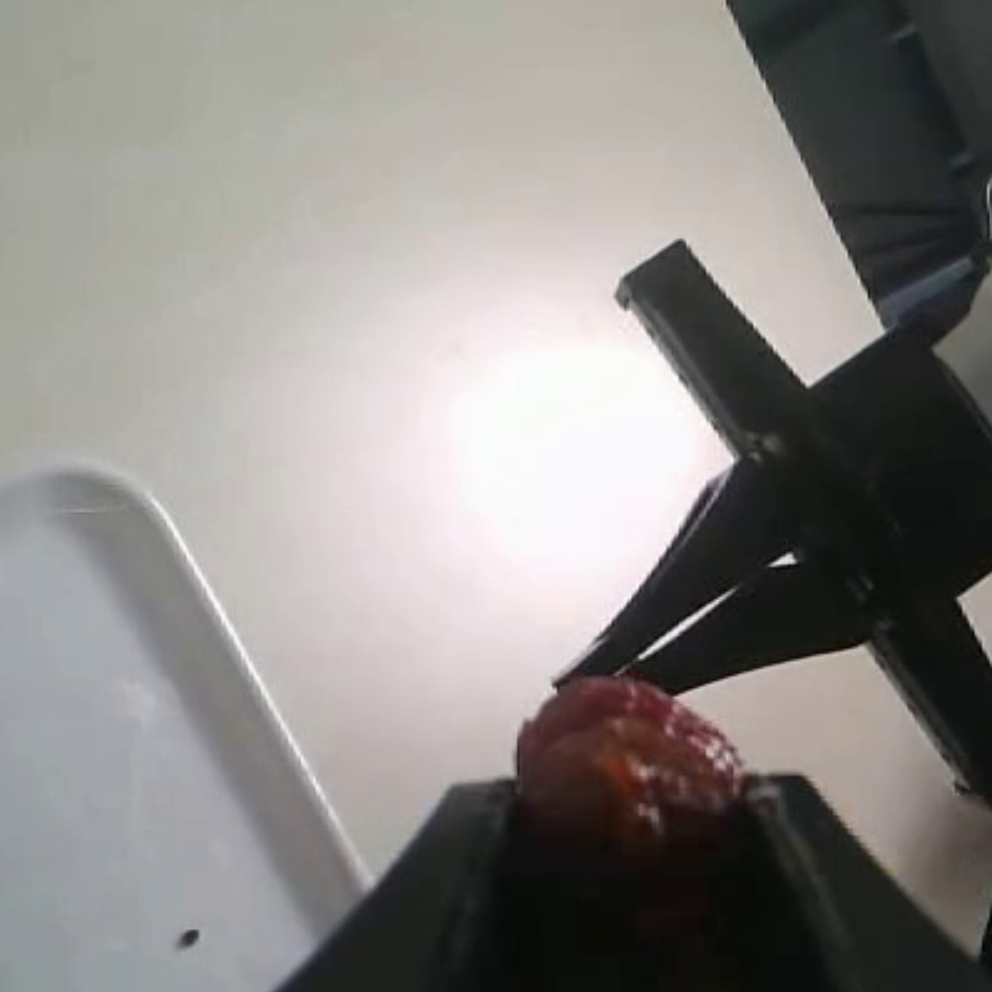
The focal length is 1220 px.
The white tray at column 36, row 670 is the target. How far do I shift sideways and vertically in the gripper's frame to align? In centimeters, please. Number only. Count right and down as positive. [-14.9, 6.9]
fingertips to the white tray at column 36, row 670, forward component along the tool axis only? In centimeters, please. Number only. 18.1
